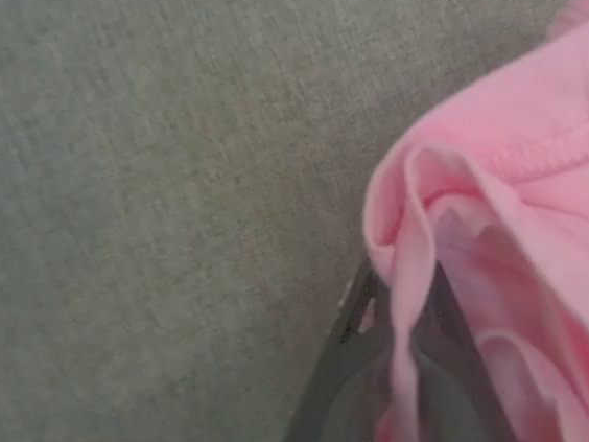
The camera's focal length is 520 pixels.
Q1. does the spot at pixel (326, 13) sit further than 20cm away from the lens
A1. no

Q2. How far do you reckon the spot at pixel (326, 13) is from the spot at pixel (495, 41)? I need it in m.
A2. around 0.041m

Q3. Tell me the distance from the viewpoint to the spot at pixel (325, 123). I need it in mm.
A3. around 110mm

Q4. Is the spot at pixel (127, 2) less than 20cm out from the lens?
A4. yes

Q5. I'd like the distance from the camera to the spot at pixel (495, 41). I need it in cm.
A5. around 11.7cm

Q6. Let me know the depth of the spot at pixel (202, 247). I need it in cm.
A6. around 10.7cm

